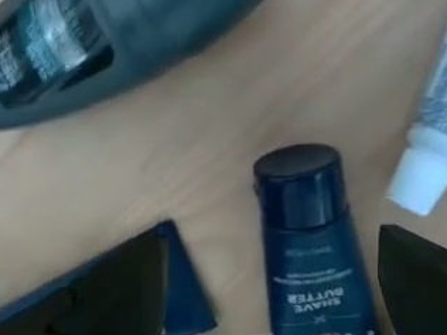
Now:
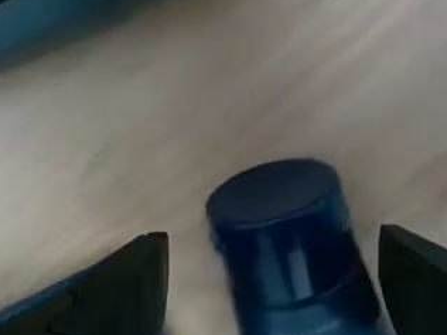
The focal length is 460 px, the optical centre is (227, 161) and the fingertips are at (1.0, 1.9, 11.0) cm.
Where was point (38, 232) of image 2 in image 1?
[116, 205]
